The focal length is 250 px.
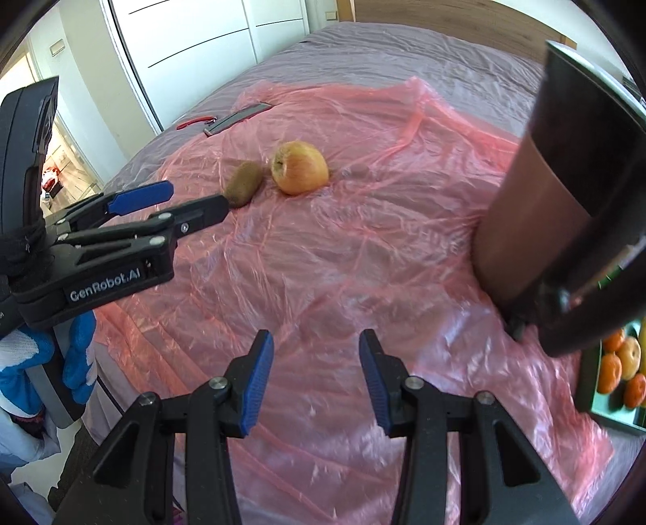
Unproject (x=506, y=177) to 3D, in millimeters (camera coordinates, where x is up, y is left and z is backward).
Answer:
(84, -169, -161)

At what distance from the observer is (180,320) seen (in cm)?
22.6

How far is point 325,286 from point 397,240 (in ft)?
0.286

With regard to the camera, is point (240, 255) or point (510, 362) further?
point (240, 255)

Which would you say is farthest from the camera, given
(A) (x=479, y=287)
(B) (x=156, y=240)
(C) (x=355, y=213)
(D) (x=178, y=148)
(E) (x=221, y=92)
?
(E) (x=221, y=92)

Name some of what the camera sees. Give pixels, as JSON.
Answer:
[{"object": "green tray", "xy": [605, 412]}]

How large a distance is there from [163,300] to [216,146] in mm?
282

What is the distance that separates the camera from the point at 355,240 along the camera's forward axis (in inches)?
9.66

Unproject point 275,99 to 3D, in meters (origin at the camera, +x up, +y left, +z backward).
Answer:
(0.402, 0.094, -0.476)

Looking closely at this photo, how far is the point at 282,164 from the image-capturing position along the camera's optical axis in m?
0.277

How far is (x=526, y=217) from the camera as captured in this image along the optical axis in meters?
0.130

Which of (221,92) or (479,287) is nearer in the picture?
(479,287)

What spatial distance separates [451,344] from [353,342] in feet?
0.271

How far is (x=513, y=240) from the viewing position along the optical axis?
153mm

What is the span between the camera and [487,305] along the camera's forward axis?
0.187 meters

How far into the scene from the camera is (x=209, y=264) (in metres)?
0.251

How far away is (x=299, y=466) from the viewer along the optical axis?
14.4 cm

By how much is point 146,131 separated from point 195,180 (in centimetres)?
79.5
